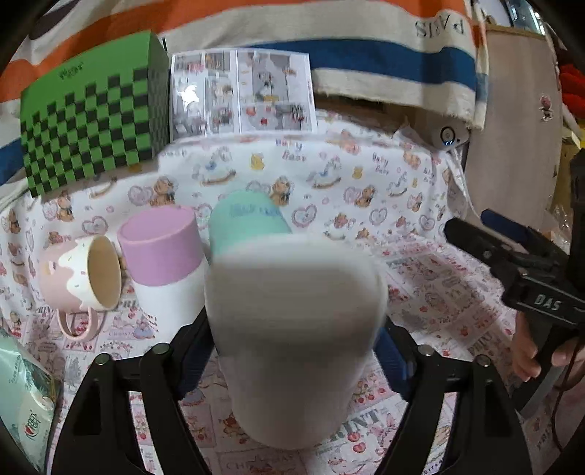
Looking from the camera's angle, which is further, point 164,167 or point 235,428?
point 164,167

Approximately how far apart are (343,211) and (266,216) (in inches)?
5.82

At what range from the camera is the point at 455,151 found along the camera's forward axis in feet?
1.148

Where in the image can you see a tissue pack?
[22, 395]

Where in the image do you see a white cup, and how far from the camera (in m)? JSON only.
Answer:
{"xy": [293, 329], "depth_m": 0.072}

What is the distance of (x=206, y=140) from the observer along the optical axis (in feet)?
0.766

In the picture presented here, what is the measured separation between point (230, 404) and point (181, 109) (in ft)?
1.140

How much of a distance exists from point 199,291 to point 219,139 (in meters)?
0.176

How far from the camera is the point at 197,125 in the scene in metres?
0.264

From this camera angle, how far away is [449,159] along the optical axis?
1.112 feet

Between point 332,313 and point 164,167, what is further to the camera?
point 164,167

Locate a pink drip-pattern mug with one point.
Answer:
(84, 273)

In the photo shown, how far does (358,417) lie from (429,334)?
117 mm

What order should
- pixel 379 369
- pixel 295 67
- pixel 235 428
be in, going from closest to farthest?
pixel 235 428 → pixel 379 369 → pixel 295 67

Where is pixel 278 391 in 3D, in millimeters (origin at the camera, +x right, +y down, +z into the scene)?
(-5, 56, 73)

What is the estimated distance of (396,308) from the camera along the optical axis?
220 millimetres

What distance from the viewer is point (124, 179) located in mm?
179

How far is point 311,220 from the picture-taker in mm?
301

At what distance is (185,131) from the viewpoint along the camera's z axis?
10.25 inches

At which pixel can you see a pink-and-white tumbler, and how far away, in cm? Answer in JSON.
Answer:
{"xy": [161, 255], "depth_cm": 12.9}

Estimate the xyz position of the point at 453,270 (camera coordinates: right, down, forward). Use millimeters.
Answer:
(253, 41, 281)
